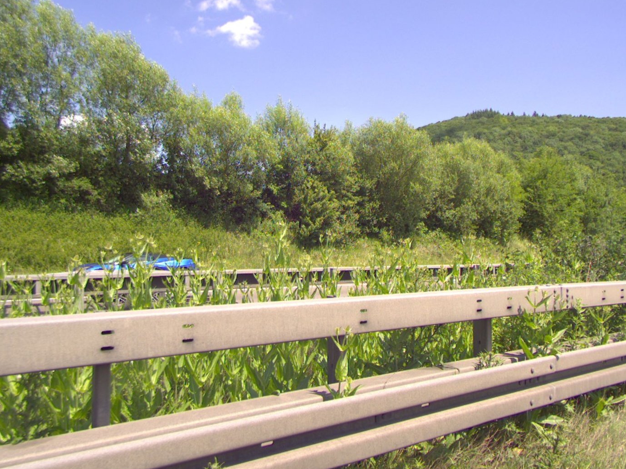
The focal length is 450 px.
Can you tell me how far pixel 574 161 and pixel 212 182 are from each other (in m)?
43.9

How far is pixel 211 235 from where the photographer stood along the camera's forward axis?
25748mm

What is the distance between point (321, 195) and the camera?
2949 cm

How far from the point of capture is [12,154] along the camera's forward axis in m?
22.0

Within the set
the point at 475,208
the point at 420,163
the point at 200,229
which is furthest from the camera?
the point at 475,208

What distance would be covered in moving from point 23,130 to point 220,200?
1162cm

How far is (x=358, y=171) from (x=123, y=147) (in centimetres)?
1687

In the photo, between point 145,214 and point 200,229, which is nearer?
point 145,214

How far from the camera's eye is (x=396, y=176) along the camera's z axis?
117 ft

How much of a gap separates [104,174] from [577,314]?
78.0 ft

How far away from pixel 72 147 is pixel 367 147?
19899mm

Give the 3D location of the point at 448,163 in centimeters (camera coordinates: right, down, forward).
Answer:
(1225, -619, 4215)

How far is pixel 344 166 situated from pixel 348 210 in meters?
3.10

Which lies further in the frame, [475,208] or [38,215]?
[475,208]

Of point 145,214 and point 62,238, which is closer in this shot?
point 62,238

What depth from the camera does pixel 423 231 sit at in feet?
123

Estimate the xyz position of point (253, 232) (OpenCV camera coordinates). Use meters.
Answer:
(-3.89, -0.15, 28.78)

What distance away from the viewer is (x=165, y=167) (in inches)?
1126

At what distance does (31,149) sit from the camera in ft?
72.7

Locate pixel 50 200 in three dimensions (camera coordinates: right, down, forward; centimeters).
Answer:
(-1347, -168, 2179)

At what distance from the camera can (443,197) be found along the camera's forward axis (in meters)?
41.2

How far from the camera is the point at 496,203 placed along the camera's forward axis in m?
42.6

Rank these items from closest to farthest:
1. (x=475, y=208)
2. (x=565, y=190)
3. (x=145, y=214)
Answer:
(x=145, y=214), (x=475, y=208), (x=565, y=190)
